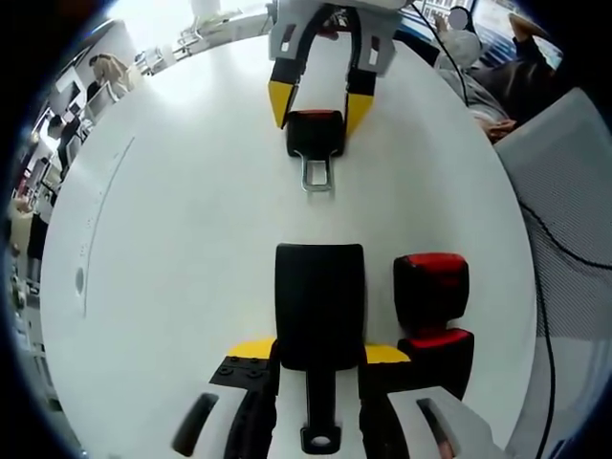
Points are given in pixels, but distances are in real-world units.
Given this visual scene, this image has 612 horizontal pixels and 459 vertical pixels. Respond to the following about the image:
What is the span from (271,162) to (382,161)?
98mm

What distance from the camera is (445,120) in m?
0.189

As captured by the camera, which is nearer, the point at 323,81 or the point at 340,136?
the point at 340,136

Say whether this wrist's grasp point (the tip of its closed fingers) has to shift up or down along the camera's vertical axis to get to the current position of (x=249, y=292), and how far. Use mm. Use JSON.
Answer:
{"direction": "up", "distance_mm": 25}

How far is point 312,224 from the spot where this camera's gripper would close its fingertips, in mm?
78

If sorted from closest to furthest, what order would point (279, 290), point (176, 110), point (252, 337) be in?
point (279, 290) < point (252, 337) < point (176, 110)

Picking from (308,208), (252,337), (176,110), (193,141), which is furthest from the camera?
(176,110)

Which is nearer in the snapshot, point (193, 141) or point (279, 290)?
point (279, 290)

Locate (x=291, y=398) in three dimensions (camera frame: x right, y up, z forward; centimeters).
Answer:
(-1.7, -10.6, 10.9)

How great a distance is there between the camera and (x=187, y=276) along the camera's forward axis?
133 millimetres

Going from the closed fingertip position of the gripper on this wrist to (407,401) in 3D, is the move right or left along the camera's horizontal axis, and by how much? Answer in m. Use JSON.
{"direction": "right", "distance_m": 0.027}

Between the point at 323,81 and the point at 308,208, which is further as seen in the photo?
the point at 323,81

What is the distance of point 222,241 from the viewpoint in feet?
0.462

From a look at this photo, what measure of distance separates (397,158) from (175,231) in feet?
0.682

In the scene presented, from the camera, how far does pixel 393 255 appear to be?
0.138m

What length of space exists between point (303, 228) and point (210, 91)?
0.895ft

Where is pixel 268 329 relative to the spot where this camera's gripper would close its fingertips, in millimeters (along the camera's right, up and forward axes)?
(-35, 2, 8)

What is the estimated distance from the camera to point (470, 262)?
137 millimetres

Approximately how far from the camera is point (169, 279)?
5.18 inches

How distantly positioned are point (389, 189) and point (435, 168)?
6.4cm

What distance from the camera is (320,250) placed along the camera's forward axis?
0.111 meters

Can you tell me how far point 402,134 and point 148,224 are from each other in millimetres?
269

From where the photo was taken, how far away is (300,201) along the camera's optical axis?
15.0 cm

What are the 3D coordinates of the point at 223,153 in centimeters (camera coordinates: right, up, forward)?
(-8.9, 8.7, 16.6)

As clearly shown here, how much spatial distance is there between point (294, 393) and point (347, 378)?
0.126 ft

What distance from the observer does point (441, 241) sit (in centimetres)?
14.2

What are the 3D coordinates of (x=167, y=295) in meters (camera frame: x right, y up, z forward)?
(-0.119, -0.042, 0.127)
